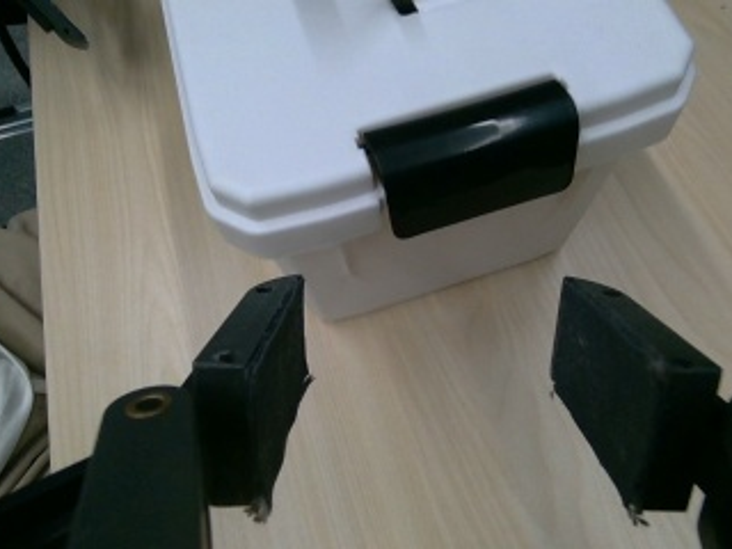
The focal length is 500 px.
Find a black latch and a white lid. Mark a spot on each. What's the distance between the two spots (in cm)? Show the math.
Black latch: pixel (467, 161), depth: about 15.9 cm
White lid: pixel (305, 72), depth: about 17.1 cm
Gap in the image plane: about 6.3 cm
Depth gap = 17.1 - 15.9 = 1.2 cm
Distance = sqrt(gap in the image plane^2 + depth gap^2) = sqrt(6.3^2 + 1.2^2) = 6.4 cm
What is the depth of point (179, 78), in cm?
17.7
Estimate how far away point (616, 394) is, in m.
0.08
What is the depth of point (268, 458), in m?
0.08
